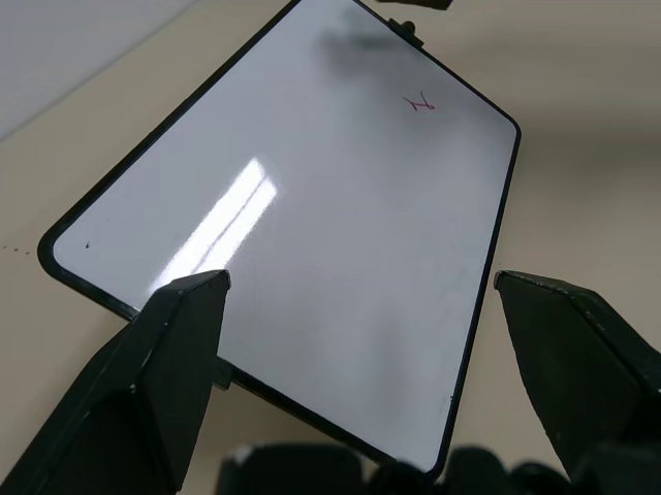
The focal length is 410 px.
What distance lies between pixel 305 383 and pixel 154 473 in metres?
0.110

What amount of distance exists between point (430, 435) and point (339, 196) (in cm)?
12.8

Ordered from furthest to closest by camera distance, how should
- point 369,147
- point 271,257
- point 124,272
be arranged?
point 369,147 → point 271,257 → point 124,272

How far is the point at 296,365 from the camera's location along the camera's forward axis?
0.175m

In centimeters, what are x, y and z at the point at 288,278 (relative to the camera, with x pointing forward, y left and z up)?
(19.0, 1.9, -1.3)

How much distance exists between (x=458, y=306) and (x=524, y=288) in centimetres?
13.9

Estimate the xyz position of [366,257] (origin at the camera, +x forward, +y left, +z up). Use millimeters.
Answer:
(213, -19, -4)

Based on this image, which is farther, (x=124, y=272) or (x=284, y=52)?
(x=284, y=52)

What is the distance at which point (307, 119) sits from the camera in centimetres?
23.5

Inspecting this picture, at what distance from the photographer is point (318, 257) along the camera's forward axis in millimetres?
201

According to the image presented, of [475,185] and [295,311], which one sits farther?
[475,185]

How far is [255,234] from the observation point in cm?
19.2

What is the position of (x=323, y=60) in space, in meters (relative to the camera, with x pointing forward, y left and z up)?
(0.261, 0.004, 0.124)

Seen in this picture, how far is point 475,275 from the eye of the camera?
0.789 feet

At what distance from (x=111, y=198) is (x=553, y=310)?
0.554 feet

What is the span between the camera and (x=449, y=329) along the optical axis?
0.711ft

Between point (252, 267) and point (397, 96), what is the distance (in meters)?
0.168

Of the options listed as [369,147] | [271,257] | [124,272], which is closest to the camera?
[124,272]

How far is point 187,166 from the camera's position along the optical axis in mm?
191

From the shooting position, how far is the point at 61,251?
6.09 inches

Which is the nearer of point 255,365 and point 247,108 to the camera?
point 255,365

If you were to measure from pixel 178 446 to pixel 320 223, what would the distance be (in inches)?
5.90

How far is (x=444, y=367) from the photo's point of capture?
206mm
